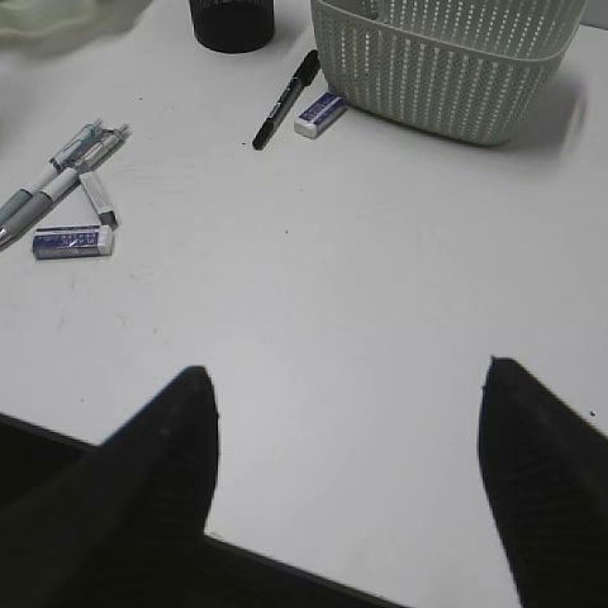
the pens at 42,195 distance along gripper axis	33.8 cm
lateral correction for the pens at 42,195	Left by 21.5 cm
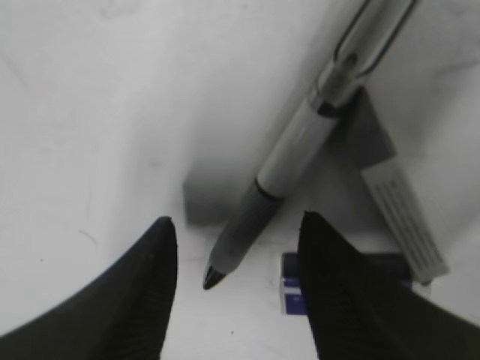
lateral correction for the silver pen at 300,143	Right by 1.8 cm
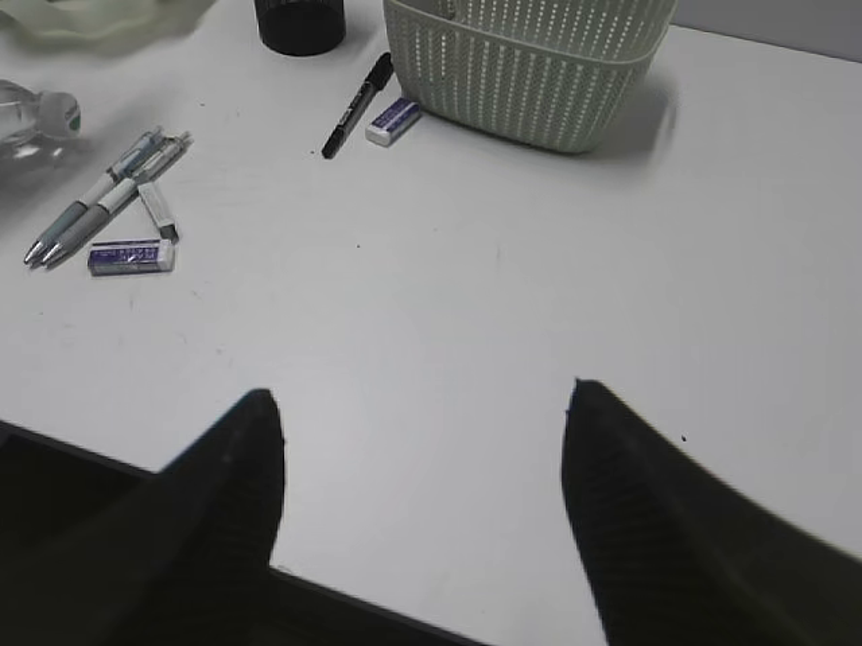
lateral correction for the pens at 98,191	Left by 22.3 cm
